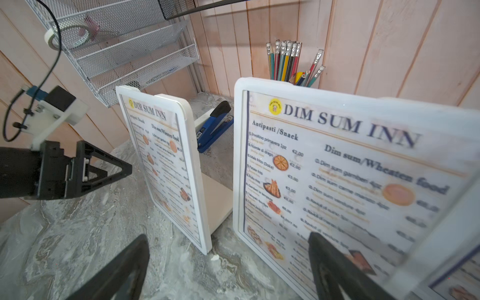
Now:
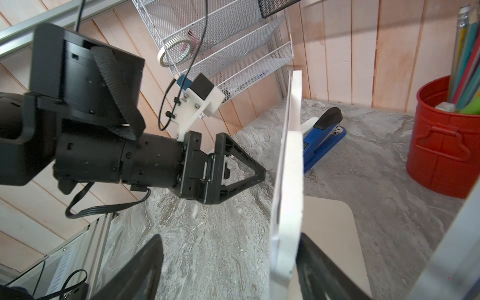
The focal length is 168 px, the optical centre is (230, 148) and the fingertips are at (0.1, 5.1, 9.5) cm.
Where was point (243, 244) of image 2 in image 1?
[150, 212]
